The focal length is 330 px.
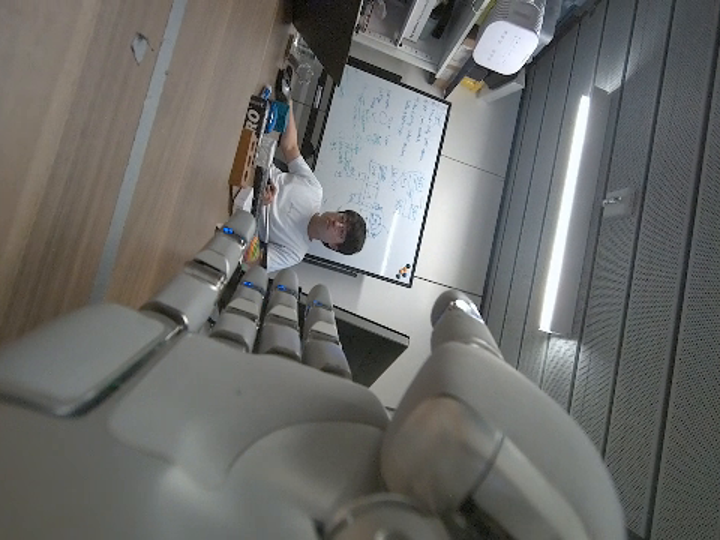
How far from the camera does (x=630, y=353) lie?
55.97 inches

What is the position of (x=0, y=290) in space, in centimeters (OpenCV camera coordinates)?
(-16.8, 0.9, 14.8)

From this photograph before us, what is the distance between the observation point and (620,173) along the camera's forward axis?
1694 mm

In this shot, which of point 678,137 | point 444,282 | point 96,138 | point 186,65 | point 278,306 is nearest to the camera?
point 278,306

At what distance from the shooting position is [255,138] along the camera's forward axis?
67.3 cm

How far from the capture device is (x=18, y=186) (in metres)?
0.146

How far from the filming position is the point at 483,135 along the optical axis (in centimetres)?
261.3

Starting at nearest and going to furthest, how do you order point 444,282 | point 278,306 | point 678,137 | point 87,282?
point 278,306
point 87,282
point 678,137
point 444,282

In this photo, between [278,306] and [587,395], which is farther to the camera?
[587,395]

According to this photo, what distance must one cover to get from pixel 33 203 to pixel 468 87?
2.905m

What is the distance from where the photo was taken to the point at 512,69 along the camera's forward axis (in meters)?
1.976

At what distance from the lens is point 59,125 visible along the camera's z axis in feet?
0.529

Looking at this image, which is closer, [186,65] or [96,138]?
[96,138]

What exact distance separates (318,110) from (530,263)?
159.6cm

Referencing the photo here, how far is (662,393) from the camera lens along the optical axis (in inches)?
50.34

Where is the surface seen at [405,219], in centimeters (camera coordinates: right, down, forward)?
(28.9, -29.5, 215.1)

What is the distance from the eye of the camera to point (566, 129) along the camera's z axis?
7.015 ft

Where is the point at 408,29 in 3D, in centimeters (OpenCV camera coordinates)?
(31.3, -145.0, 222.2)

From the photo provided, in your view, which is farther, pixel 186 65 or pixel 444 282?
pixel 444 282

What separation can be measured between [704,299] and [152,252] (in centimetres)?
169.3

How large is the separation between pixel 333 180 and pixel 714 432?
6.247 feet

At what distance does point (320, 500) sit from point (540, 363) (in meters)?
2.105

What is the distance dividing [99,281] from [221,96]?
0.248 metres
